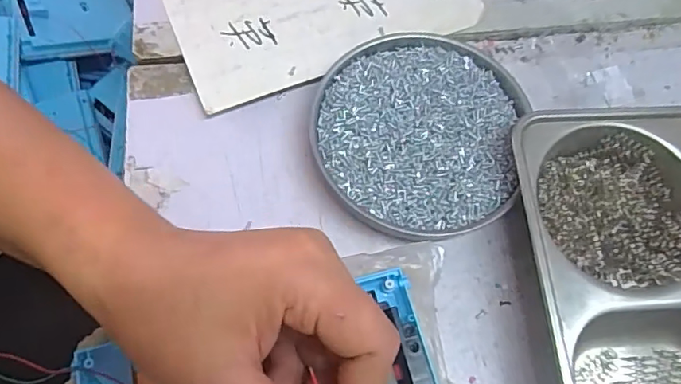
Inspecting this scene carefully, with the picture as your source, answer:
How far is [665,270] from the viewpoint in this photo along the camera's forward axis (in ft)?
0.941

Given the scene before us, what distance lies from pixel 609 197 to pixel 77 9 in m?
0.749

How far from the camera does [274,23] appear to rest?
36.7 cm

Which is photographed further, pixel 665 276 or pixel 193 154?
pixel 193 154

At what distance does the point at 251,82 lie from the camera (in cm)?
34.3

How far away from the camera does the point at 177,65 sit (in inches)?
14.13

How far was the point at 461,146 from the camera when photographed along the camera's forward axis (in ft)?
1.072

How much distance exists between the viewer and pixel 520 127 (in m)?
0.309

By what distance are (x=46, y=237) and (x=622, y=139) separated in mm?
309

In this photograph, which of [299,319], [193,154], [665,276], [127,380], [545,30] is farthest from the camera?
[545,30]

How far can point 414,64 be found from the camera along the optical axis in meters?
0.346

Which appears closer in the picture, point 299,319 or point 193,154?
point 299,319

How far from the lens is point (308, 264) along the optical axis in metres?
0.185

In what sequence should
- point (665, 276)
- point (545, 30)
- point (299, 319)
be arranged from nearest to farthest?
1. point (299, 319)
2. point (665, 276)
3. point (545, 30)

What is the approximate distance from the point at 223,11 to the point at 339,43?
84 mm

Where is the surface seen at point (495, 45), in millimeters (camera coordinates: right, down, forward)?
(110, -104, 374)

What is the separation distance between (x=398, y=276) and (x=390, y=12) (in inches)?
7.88

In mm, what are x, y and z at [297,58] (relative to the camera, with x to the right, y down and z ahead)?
(-28, -89, 352)

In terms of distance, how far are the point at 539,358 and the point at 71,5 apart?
0.771m

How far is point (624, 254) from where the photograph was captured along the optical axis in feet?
0.991

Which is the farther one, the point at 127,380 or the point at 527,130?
the point at 527,130

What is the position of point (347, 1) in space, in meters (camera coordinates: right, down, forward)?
(0.005, -0.136, 0.378)

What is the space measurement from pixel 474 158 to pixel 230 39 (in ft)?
0.596
